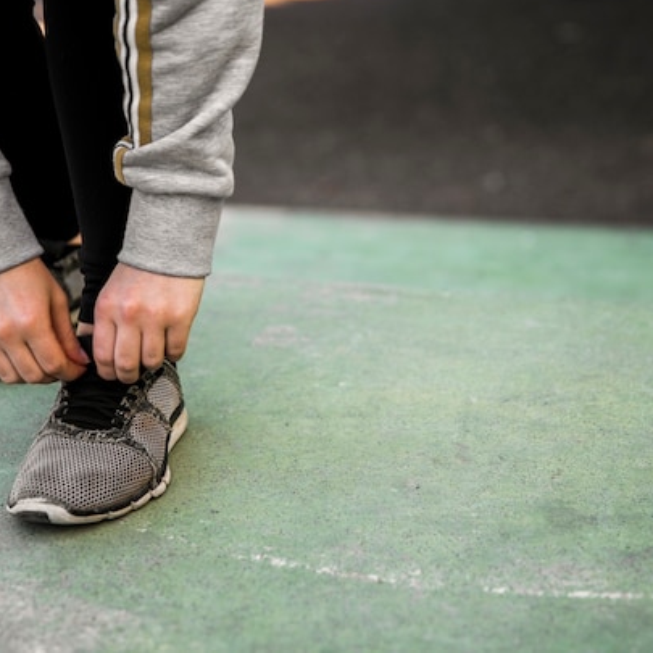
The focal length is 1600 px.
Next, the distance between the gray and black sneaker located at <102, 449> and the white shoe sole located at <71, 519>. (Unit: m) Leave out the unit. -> 0.08
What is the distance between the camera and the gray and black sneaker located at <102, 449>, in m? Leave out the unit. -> 1.40
